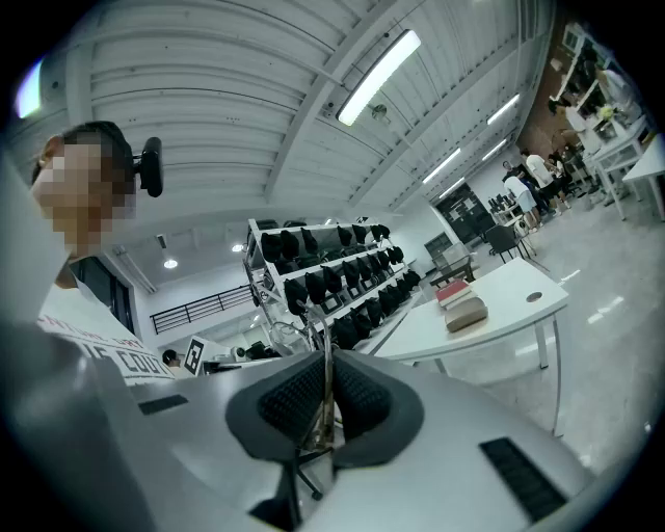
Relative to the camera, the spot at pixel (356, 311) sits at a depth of 124 centimetres.
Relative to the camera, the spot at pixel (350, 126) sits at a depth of 163 centimetres.
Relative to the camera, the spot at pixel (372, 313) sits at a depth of 131 centimetres.
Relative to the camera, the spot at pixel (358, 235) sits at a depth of 183 centimetres.
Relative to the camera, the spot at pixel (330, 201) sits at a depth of 289 centimetres.
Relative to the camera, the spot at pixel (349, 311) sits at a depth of 125 centimetres.
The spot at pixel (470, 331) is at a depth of 41 centimetres.
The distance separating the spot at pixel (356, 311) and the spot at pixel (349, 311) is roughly 6 centimetres.
